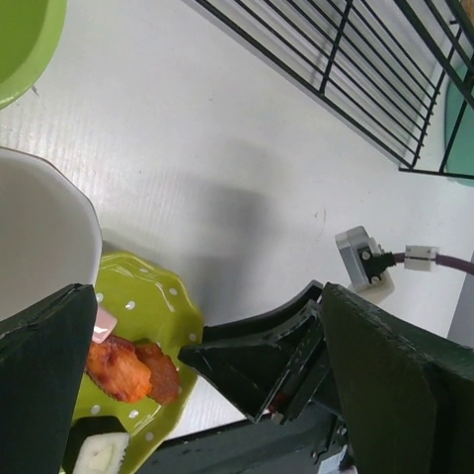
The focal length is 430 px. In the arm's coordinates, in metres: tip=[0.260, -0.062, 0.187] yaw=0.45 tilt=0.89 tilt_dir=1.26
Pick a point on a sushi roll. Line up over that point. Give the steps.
Sushi roll: at (99, 436)
Spot straight below the gripper: (39, 213)
Gap right in the image ≈ 0.015 m
Gap up in the image ≈ -0.160 m
Image right, in the arm's axes = (cos(yaw), sin(yaw)) = (cos(0.45), sin(0.45)) = (0.900, 0.435)
Image up, in the arm's axes = (-sin(yaw), cos(yaw)) = (-0.435, 0.900)
Move = gap right * image right + gap up * image up = 0.015 * (0.900, 0.435) + (-0.160) * (-0.435, 0.900) = (0.083, -0.137) m
New position = tip + move = (0.260, -0.062) + (0.083, -0.137) = (0.343, -0.199) m
Distance to move = sqrt(0.083^2 + (-0.137)^2) = 0.160 m
Lined up before the move (within 0.02 m)? 0.160 >= 0.02, so no
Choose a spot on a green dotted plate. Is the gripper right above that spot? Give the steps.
Green dotted plate: at (142, 295)
Spot straight below the gripper: (39, 213)
Gap right in the image ≈ 0.068 m
Gap up in the image ≈ -0.072 m
Image right, in the arm's axes = (cos(yaw), sin(yaw)) = (cos(0.45), sin(0.45)) = (0.900, 0.435)
Image up, in the arm's axes = (-sin(yaw), cos(yaw)) = (-0.435, 0.900)
Move = gap right * image right + gap up * image up = 0.068 * (0.900, 0.435) + (-0.072) * (-0.435, 0.900) = (0.093, -0.035) m
New position = tip + move = (0.260, -0.062) + (0.093, -0.035) = (0.353, -0.097) m
Distance to move = sqrt(0.093^2 + (-0.035)^2) = 0.099 m
Lined up (within 0.02 m)? 0.099 >= 0.02, so no
